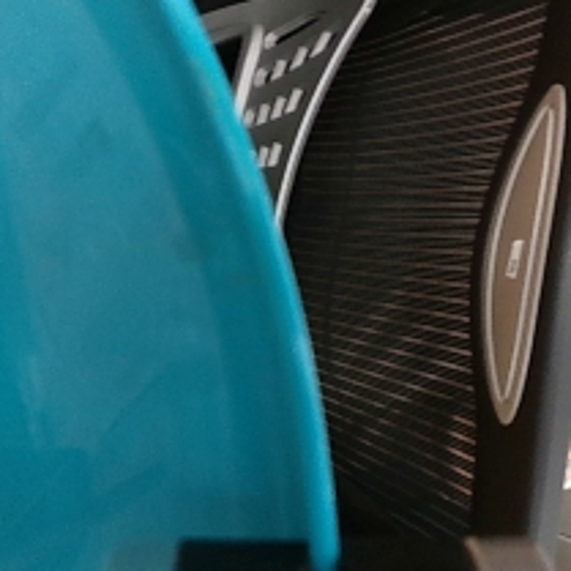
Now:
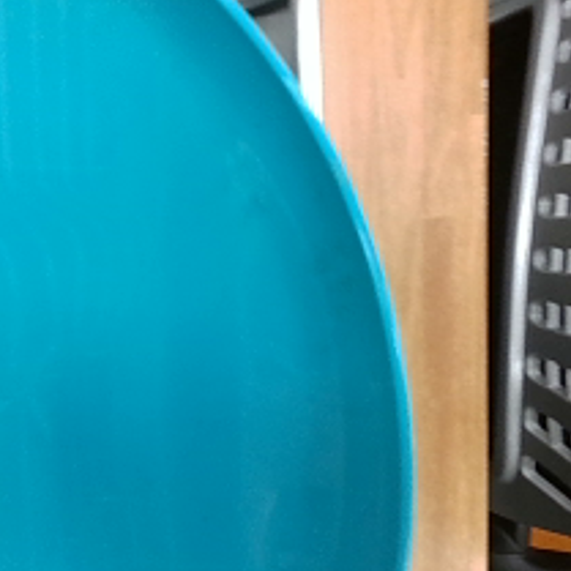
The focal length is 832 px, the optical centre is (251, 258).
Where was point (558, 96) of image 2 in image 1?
[252, 114]
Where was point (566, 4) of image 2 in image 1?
[268, 36]
